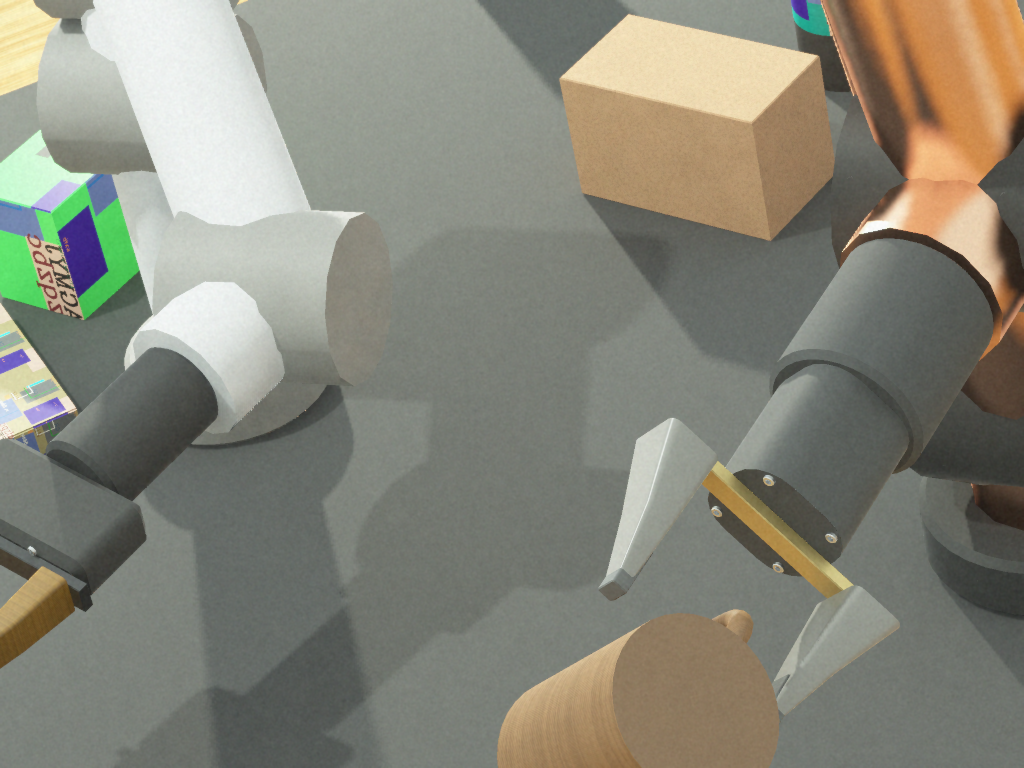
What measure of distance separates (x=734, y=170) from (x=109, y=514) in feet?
1.61

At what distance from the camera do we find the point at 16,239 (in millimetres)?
2072

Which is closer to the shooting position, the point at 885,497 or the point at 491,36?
the point at 885,497

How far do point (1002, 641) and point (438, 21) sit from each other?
2.360 feet

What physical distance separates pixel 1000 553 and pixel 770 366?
0.810 feet

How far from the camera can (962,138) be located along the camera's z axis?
146.9 cm

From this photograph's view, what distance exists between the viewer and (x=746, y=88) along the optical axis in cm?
200.3

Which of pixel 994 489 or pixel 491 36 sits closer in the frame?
pixel 994 489

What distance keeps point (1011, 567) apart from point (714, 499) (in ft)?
1.11

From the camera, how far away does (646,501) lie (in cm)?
137.3

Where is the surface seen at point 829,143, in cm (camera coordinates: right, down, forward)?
(18.3, -13.9, 205.0)

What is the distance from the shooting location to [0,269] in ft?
6.89

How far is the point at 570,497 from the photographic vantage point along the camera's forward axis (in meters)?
1.87

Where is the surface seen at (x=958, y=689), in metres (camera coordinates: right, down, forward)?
(0.214, 0.146, 1.704)

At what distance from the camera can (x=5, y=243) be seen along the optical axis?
208.1cm

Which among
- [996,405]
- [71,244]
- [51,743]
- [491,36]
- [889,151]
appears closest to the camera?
[889,151]

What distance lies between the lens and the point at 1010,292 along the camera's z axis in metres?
1.48
